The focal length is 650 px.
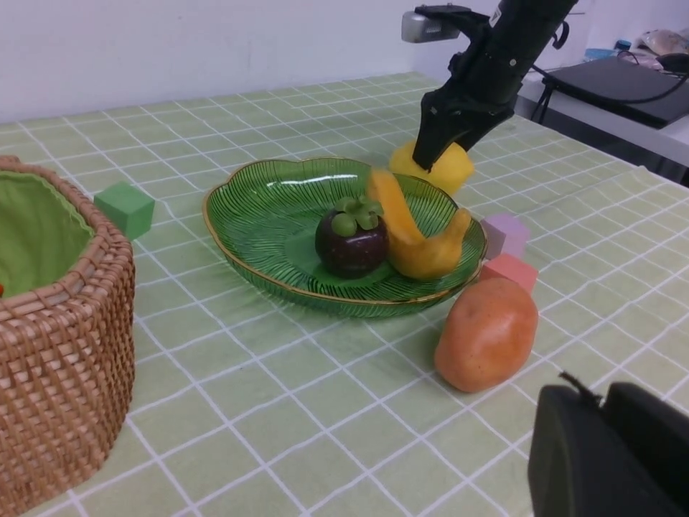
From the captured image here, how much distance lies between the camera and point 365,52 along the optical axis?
3.326ft

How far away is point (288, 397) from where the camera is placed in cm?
41.2

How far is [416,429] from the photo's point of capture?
0.407 m

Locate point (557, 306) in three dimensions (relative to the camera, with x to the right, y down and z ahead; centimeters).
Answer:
(18.7, 4.2, 57.3)

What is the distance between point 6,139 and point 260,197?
27.9 centimetres

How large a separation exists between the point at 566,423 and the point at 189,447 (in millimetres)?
302

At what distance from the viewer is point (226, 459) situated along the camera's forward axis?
36.2 cm

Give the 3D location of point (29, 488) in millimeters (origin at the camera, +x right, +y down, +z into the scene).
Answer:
(-153, 112, 315)

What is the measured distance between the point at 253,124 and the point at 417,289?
0.380 m

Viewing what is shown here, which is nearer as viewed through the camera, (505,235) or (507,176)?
(505,235)

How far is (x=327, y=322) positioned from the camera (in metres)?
0.488

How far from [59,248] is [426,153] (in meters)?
0.372

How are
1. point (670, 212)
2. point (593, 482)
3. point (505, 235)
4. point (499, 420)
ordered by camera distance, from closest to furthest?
point (593, 482) → point (499, 420) → point (505, 235) → point (670, 212)

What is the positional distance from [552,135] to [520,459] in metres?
0.708

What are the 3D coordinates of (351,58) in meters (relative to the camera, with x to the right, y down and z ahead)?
(0.010, -0.306, 0.998)

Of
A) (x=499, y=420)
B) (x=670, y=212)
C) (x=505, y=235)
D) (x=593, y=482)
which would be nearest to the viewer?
(x=593, y=482)

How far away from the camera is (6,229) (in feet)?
1.307

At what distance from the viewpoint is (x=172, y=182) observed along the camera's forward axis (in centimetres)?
63.7

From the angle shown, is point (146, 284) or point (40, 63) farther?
point (40, 63)

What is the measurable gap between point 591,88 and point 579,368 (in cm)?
79.5

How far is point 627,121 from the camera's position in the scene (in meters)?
1.104

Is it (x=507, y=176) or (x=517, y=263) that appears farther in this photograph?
(x=507, y=176)

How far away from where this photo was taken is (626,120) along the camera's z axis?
1.104 m
